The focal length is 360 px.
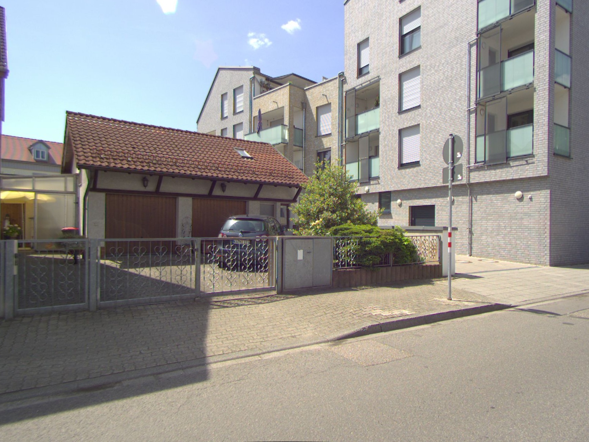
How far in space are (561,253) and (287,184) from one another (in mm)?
11296

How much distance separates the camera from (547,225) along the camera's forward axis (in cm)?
1392

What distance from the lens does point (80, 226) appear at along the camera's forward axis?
1302 centimetres

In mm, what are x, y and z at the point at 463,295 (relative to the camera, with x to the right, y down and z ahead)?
(3521, 1487, 7595)

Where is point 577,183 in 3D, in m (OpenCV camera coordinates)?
(11.85, -1.50, 15.34)

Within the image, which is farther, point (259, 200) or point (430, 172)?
point (430, 172)

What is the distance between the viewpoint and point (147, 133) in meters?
14.7

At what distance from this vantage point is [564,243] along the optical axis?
14.8 meters

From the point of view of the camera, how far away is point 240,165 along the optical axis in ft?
47.8

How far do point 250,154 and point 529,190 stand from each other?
1158 cm

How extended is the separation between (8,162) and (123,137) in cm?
3465

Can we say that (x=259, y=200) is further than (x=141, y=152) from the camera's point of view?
Yes

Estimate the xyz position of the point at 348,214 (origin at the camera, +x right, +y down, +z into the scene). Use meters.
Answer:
(1.69, -0.18, 11.35)

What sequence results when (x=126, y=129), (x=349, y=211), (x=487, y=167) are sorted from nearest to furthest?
1. (x=349, y=211)
2. (x=126, y=129)
3. (x=487, y=167)

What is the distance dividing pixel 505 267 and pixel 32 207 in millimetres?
16918

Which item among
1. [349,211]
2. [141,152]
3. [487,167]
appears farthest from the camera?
[487,167]

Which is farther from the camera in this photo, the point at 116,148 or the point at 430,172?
the point at 430,172

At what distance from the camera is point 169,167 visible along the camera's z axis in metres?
12.3

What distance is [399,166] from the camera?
19389mm

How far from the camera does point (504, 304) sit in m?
7.42

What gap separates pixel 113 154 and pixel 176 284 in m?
6.19

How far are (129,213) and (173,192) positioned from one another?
66.9 inches

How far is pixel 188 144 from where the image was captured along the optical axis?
15.0 m
